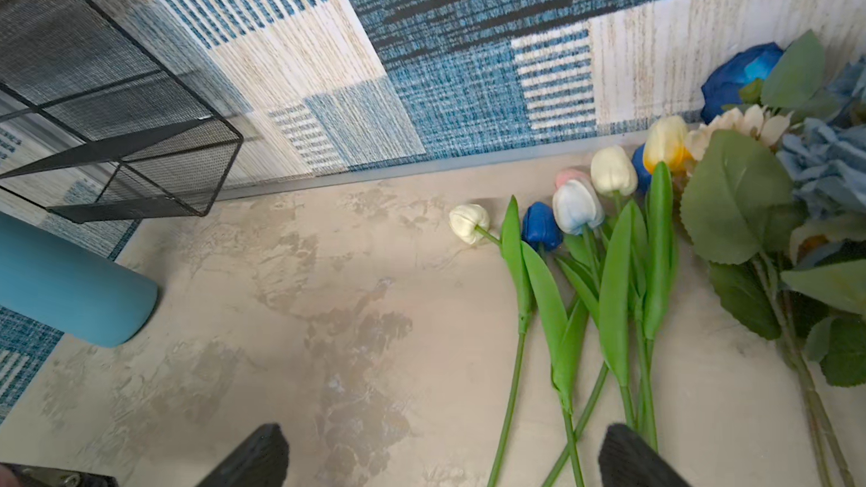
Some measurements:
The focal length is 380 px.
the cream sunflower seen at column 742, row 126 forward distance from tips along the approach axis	19.1 cm.
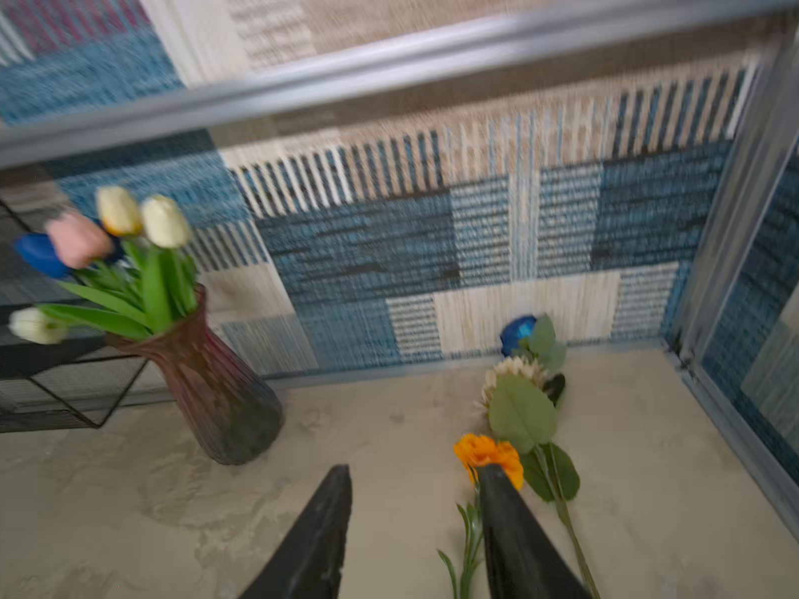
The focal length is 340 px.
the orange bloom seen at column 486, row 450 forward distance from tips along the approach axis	18.1 cm.
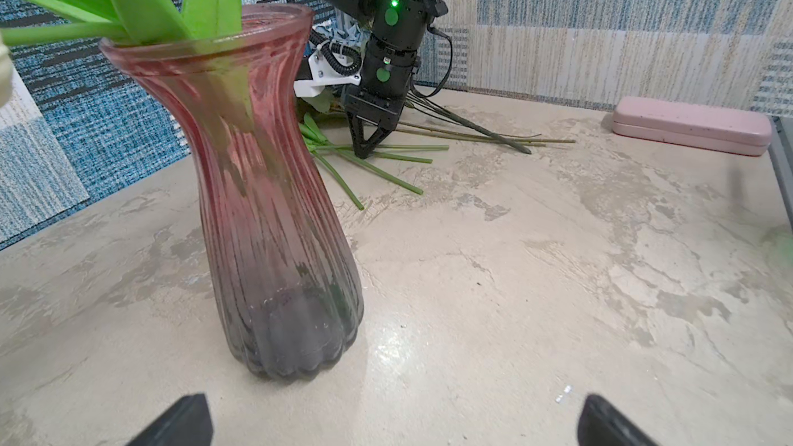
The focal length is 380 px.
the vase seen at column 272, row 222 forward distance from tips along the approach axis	12.9 cm.
